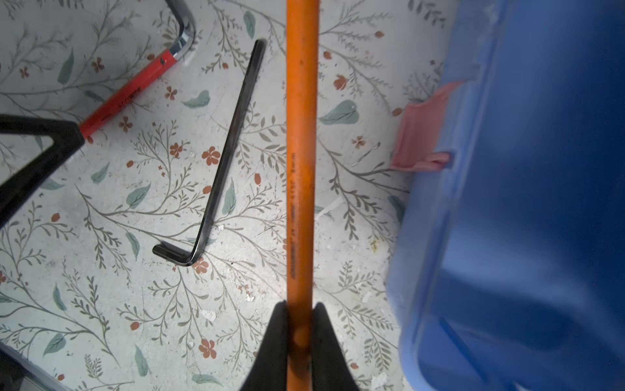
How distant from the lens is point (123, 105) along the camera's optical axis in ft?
0.686

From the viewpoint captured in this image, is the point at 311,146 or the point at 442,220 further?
the point at 442,220

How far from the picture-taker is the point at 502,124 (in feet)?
0.546

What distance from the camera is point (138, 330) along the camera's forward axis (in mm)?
216

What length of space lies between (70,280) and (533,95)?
1.452ft

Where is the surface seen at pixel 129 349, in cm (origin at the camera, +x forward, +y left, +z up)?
(21.8, 17.1, -14.8)

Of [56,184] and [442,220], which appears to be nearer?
[442,220]

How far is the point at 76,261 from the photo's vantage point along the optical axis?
0.732 ft

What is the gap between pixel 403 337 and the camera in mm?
114

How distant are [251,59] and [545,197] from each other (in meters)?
0.256

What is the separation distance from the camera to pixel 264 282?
0.198 m

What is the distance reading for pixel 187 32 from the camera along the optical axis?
7.82 inches

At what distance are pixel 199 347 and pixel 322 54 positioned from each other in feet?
0.898

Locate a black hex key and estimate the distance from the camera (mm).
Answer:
[223,162], 198 mm

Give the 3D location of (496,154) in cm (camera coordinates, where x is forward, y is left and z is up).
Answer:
(16.7, -15.0, 2.6)

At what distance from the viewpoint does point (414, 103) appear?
0.167 metres

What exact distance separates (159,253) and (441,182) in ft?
0.752
